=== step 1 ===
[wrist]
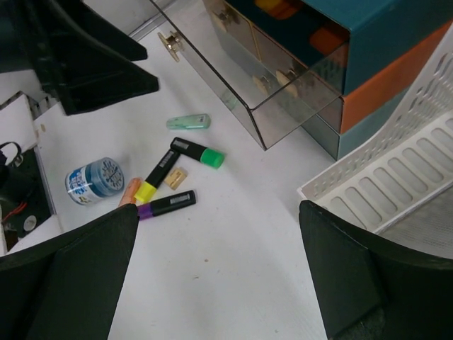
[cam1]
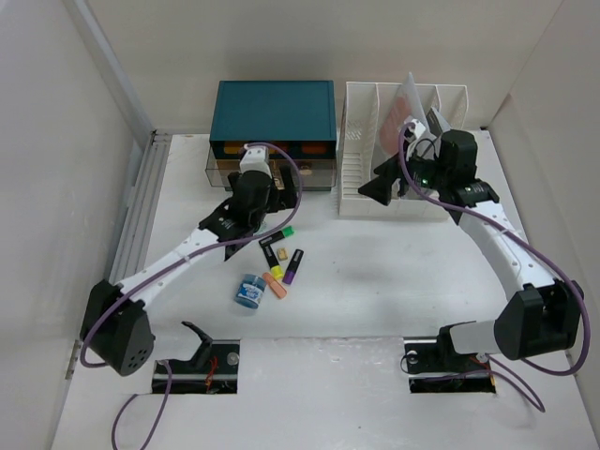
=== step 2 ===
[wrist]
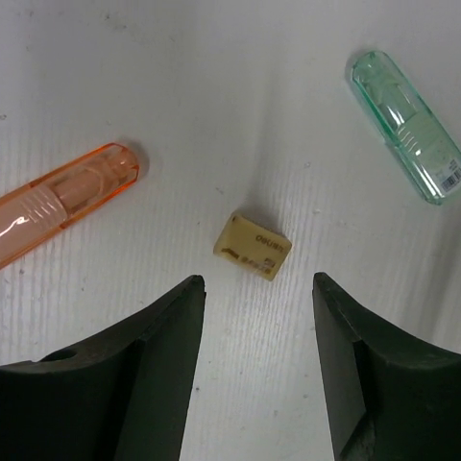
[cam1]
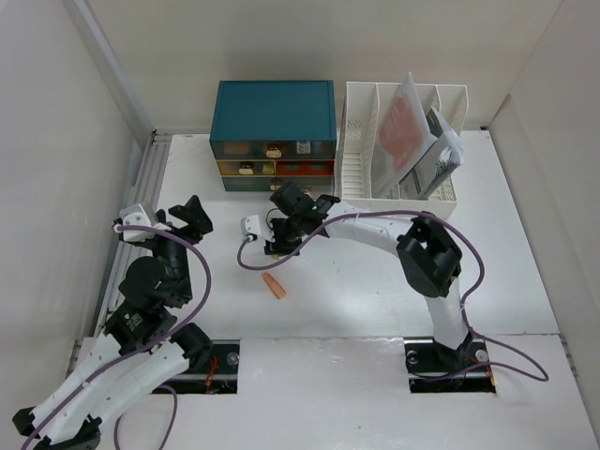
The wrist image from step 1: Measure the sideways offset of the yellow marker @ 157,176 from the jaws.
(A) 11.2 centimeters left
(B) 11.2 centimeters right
A
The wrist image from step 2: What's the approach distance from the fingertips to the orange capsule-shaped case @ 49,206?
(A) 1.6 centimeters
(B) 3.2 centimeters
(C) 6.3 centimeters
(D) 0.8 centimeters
B
